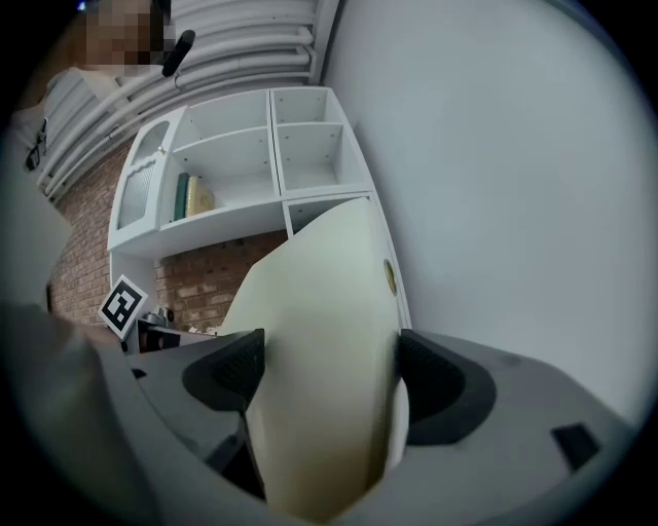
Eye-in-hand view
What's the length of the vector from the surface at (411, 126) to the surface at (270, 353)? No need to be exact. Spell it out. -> Seventy centimetres
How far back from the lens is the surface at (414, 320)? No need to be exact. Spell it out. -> Sixty-one centimetres
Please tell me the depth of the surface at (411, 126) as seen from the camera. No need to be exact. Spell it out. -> Forty-one centimetres
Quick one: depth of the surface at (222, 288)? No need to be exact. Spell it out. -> Sixty-two centimetres
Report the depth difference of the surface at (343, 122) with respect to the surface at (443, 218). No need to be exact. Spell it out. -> Eight centimetres
